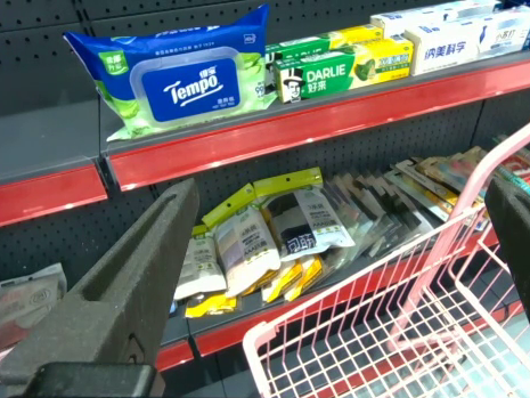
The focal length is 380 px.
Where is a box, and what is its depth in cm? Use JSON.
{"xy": [314, 75], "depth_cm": 47.4}
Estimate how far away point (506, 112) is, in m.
1.078
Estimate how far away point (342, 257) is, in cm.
81.7
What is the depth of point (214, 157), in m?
0.438
